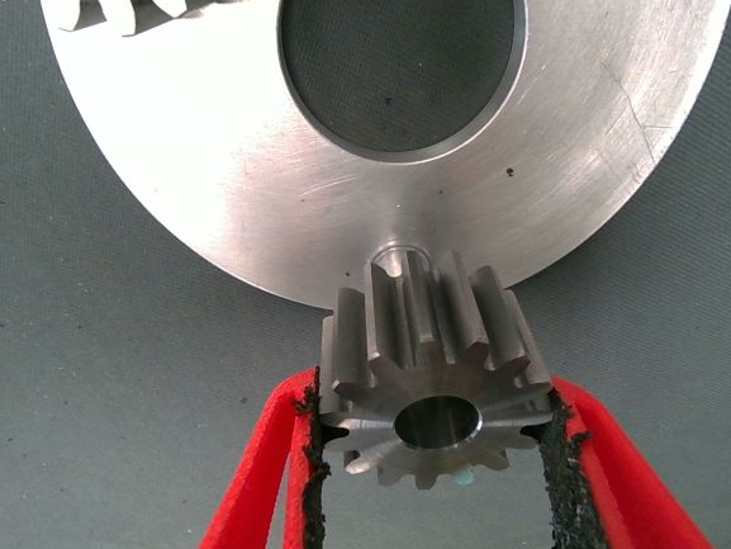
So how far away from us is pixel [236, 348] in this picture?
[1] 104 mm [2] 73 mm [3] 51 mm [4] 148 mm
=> 4
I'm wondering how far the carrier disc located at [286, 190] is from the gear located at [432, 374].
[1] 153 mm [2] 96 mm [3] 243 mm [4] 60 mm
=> 4
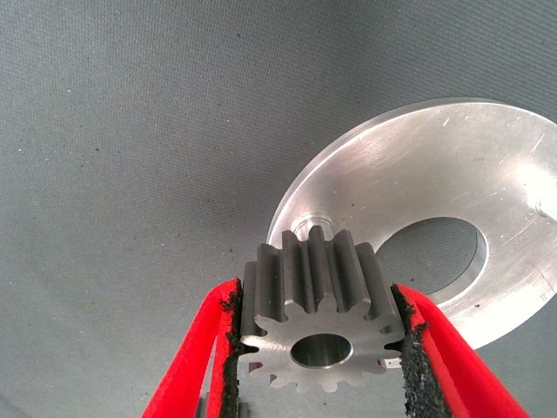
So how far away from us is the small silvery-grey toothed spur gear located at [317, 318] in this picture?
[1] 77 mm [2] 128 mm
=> 1
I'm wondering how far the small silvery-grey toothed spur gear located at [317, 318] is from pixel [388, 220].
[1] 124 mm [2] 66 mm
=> 2
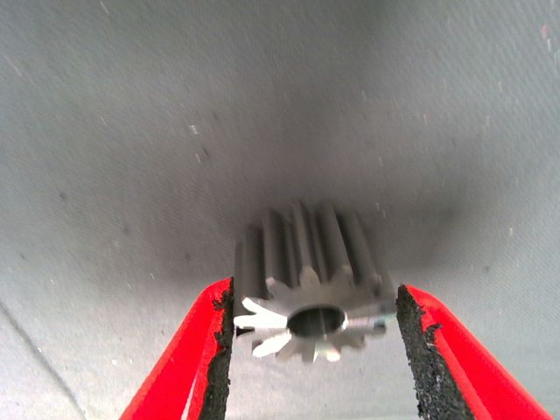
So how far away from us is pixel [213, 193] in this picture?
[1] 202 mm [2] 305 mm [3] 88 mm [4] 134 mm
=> 3
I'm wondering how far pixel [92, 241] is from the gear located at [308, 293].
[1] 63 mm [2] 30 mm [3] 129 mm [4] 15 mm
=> 1
